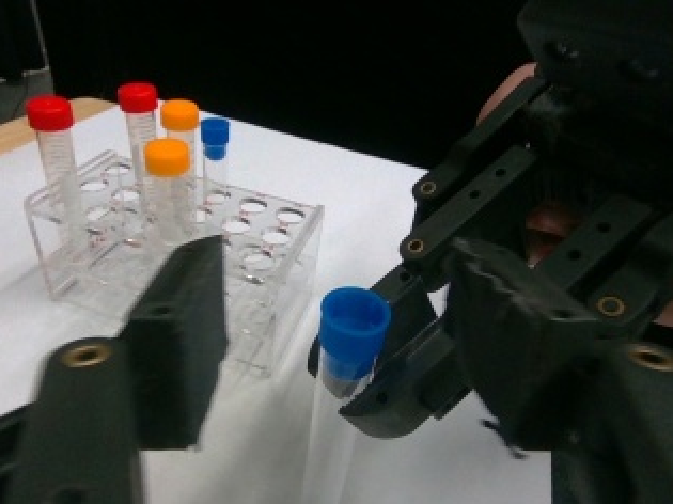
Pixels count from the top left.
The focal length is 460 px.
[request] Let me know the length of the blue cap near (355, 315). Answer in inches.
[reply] 0.9 in.
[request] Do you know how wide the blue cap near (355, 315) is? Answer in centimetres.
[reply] 1.4 cm.
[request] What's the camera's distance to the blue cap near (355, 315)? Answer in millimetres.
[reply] 112 mm.
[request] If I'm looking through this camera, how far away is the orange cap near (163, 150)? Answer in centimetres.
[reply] 21.2 cm.
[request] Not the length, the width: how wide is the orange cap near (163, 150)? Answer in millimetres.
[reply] 19 mm.
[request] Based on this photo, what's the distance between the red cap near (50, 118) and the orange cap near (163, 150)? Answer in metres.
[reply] 0.065 m.
